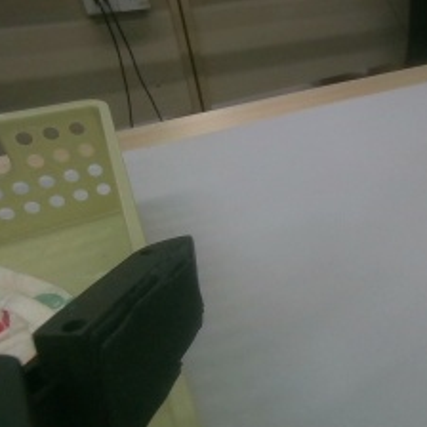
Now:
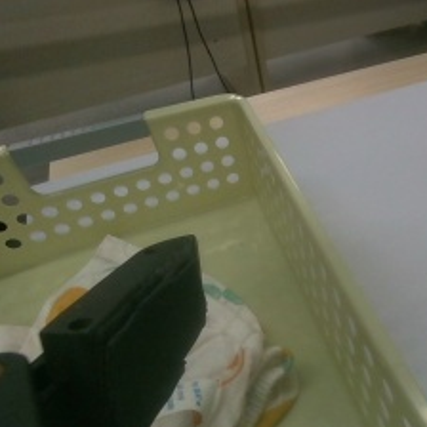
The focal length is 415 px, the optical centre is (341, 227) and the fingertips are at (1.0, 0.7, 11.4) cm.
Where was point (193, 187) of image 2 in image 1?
[56, 198]
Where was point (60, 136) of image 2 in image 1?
out of view
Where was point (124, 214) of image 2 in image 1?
out of view
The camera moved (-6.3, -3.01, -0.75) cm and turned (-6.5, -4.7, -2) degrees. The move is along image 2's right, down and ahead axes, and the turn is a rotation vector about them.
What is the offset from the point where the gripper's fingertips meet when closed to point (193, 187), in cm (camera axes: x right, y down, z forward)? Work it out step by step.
Same point in image 1: (56, 198)
Lens distortion: small
With the camera's turn undone = (56, 198) rotated by (6.5, 4.7, 2) degrees = (102, 144)
Disparity in x = 102 - 193 = -91 px
Pixels from centre = 102 - 341 = -239 px
Depth = (focal length * move right - pixels from centre * move ahead) / disparity = (415 * (-6.3) - (-239) * (-0.75)) / (-91) = (-2614.5 - 179.25) / (-91) = -2793.75 / (-91) = 30.7 cm
Right of the camera = (x - centre x) * depth / focal length = (193 - 341) * 30.7 / 415 = -10.9 cm
Down from the camera = (y - centre y) * depth / focal length = (187 - 227) * 30.7 / 415 = -3.0 cm
From the fingertips = (right, down, depth) - fingertips = (-10.9, -3.0, 30.7) - (1.0, 0.7, 11.4) = (-11.9, -3.7, 19.3) cm
Would the fingertips close on that exact spot? no
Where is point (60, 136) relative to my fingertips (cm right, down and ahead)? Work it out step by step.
Same point in image 1: out of view, so can't triangulate
Estimated depth ~ 25.4 cm
Right of the camera ~ -17.4 cm
Down from the camera ~ -5.6 cm
From the fingertips = (right, down, depth) - fingertips = (-17.4, -5.6, 25.4) - (1.0, 0.7, 11.4) = (-18.4, -6.3, 14.0) cm
Would the fingertips close on that exact spot? no
